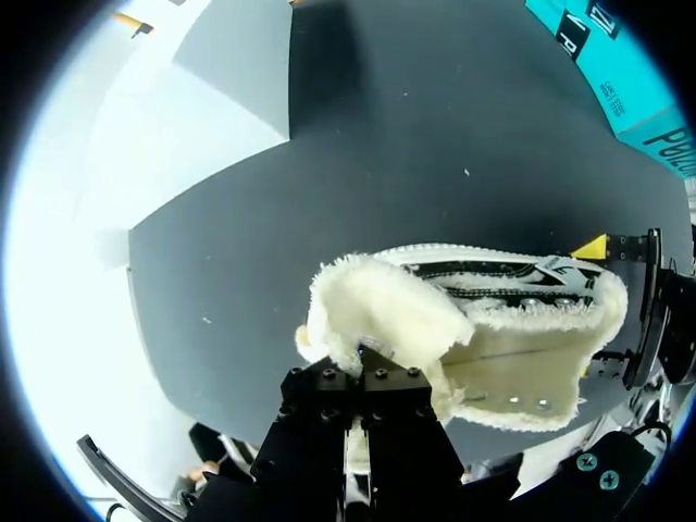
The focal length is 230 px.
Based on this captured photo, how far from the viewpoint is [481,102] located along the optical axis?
0.143 m

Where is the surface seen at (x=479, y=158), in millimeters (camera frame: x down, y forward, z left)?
(-89, 152, -101)

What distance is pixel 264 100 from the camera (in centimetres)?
13.8

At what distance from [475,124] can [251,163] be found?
213mm

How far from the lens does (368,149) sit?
17.2 centimetres

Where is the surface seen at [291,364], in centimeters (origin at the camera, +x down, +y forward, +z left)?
(9.7, 20.8, 6.2)

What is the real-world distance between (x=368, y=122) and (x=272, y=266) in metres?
0.155

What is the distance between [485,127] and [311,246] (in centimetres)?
18.5

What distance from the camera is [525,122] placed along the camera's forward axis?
13.4 centimetres

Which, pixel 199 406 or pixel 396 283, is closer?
pixel 396 283

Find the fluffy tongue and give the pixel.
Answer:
[381, 315]

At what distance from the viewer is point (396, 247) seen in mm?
174

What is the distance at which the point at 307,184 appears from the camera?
0.613 feet

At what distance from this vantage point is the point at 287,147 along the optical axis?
0.188 metres

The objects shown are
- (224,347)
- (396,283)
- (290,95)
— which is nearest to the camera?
(396,283)

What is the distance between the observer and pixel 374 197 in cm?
17.5

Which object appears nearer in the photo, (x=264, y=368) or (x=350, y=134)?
(x=350, y=134)

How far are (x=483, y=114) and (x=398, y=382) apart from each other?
0.695ft
